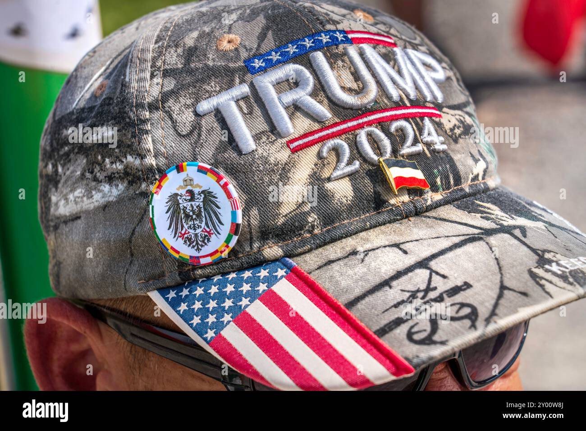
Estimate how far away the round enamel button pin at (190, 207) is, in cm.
35.4
